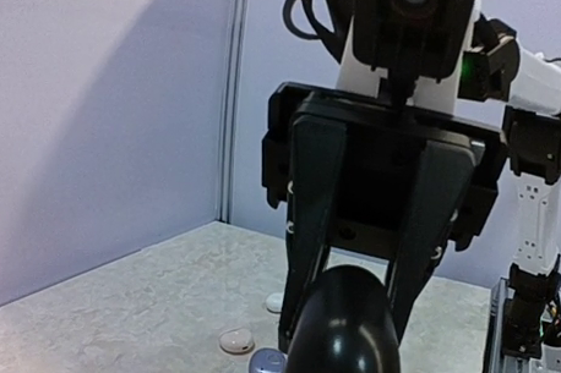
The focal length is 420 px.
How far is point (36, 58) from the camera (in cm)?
54.0
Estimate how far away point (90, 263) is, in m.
0.728
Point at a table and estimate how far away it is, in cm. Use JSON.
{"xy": [63, 324], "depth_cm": 52.5}
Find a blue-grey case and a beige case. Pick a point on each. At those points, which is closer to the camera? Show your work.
Blue-grey case: pixel (267, 368), depth ~ 48.6 cm
Beige case: pixel (235, 338), depth ~ 55.4 cm
Depths: 48.6 < 55.4
Closer to the camera: blue-grey case
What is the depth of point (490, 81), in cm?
25.5
